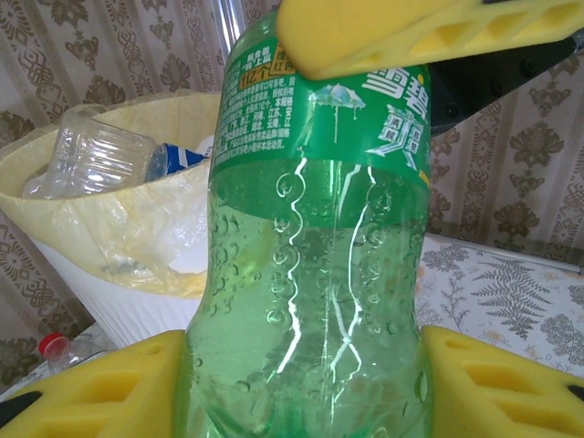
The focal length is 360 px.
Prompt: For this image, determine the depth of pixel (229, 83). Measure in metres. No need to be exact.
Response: 0.09 metres from the camera.

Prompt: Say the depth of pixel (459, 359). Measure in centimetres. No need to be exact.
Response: Depth: 7 centimetres.

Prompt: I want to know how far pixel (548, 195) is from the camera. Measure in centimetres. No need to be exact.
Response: Close to 56 centimetres.

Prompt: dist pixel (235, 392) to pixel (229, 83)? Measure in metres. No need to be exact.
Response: Best guess: 0.07 metres.

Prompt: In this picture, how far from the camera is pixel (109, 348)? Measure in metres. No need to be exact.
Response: I'd say 0.51 metres.

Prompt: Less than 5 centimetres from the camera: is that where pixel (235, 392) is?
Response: No.

